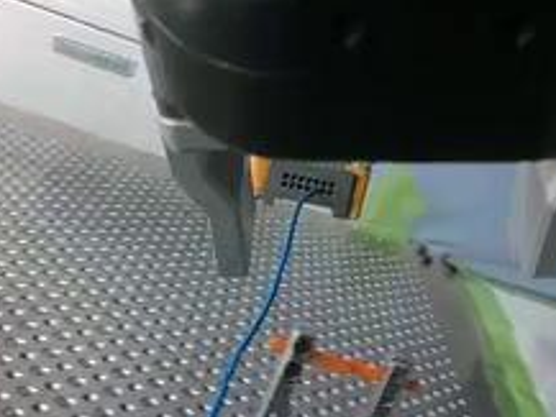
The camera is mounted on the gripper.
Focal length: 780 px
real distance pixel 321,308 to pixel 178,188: 22.1 centimeters
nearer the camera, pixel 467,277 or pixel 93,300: pixel 93,300
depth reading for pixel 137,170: 77.7 centimeters
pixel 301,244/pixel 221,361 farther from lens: pixel 301,244
